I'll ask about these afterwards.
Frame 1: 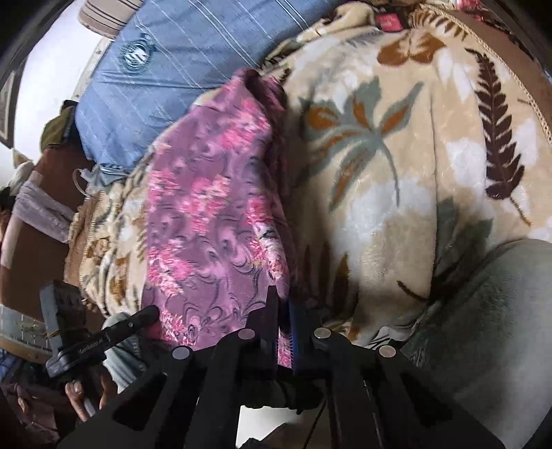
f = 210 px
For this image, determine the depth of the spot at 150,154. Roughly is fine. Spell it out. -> five hundred twenty millimetres
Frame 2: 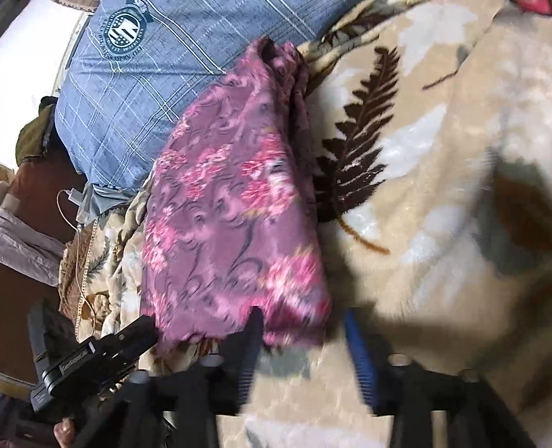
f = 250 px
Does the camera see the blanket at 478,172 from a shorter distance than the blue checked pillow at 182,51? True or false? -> true
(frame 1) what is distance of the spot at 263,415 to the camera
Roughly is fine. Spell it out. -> four hundred sixty-four millimetres
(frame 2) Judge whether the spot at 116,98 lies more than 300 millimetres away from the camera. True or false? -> true
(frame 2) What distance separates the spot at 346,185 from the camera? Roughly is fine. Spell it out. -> one hundred fifty-four millimetres
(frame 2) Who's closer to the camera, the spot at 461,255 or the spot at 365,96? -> the spot at 461,255
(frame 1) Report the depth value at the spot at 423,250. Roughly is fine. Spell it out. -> one hundred twenty-six millimetres
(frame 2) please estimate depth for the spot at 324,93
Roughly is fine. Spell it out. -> two hundred twenty-two millimetres
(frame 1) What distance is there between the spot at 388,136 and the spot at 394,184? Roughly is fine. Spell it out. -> forty-eight millimetres
